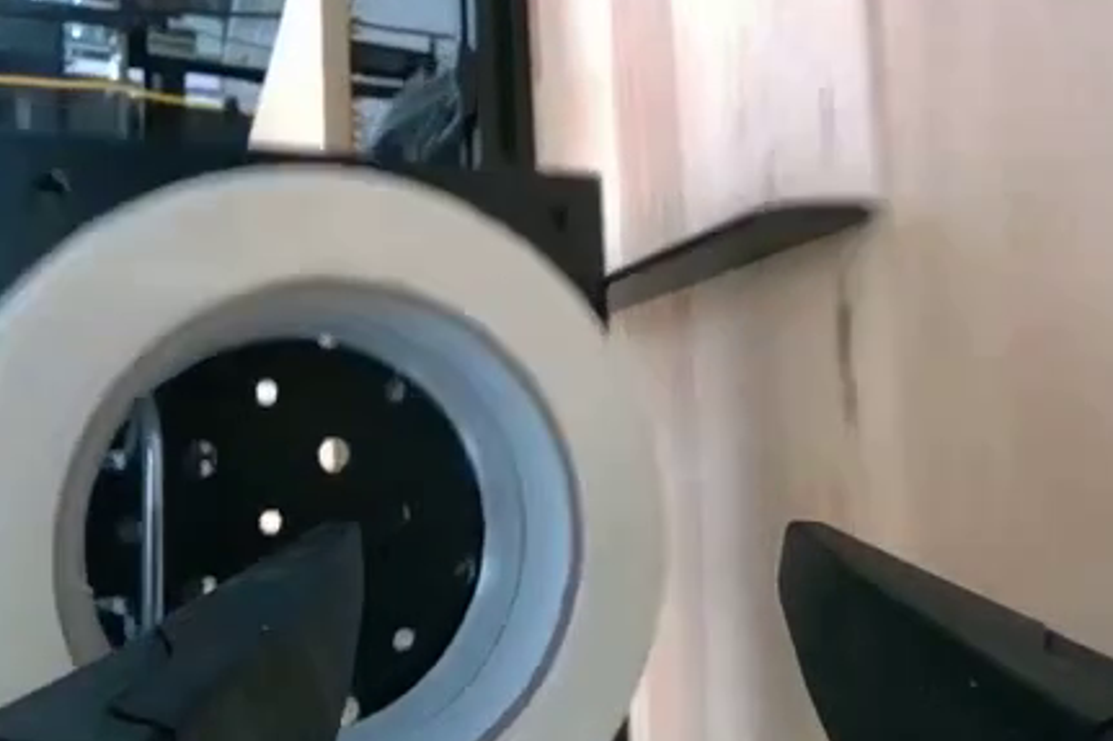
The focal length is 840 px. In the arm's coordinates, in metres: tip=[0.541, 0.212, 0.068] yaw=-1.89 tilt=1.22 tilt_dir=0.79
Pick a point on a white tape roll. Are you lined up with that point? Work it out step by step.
White tape roll: at (280, 473)
Going straight down, the gripper lands at: (961, 546)
Offset right in the image ≈ -0.044 m
Offset up in the image ≈ 0.012 m
Image right, in the arm's axes = (cos(yaw), sin(yaw)) = (cos(-1.89), sin(-1.89)) = (-0.314, -0.949)
Image up, in the arm's axes = (-sin(yaw), cos(yaw)) = (0.949, -0.314)
Move = offset right · image right + offset up · image up = -0.044 · (-0.314, -0.949) + 0.012 · (0.949, -0.314) = (0.025, 0.038) m
Target = tip + move = (0.541, 0.212) + (0.025, 0.038) = (0.566, 0.250) m
Distance to move = √(0.025² + 0.038²) = 0.045 m
Lined up (within 0.02 m)? 0.045 ≥ 0.02, so no
